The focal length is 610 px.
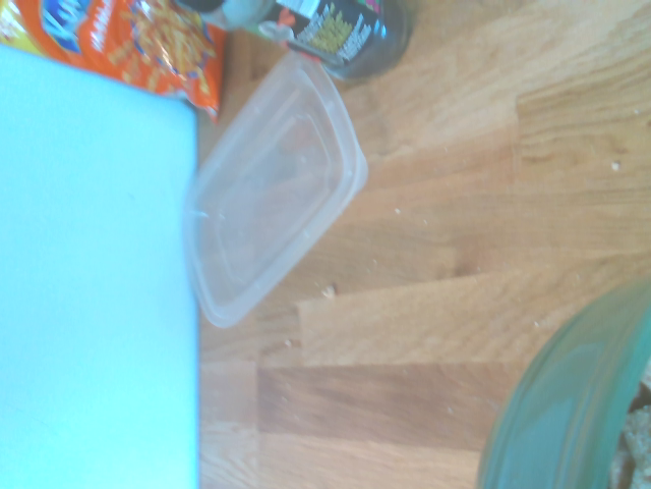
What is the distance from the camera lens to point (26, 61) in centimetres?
47.0

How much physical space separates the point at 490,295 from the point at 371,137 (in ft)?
0.438

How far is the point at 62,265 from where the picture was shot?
0.484m

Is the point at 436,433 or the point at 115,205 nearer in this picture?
the point at 436,433

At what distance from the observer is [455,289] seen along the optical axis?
1.162 feet

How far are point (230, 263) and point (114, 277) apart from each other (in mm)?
97

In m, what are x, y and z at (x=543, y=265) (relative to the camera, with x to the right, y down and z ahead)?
(0.110, 0.013, 0.317)

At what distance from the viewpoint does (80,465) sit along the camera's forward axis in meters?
0.469

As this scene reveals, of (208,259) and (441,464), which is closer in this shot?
(441,464)

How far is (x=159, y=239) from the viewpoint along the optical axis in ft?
1.793

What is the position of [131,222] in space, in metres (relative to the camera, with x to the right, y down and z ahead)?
(-0.167, -0.015, 0.529)

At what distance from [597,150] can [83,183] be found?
38.6 centimetres

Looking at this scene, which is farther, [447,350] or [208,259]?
[208,259]

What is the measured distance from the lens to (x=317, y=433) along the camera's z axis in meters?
0.425

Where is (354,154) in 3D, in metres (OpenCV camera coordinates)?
(0.018, -0.057, 0.407)

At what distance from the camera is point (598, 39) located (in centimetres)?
30.7

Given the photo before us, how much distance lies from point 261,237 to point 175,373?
15.3 cm

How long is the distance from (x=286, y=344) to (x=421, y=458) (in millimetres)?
136

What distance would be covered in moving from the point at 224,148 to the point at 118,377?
207 mm

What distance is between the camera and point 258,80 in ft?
1.645

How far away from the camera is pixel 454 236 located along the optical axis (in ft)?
1.173
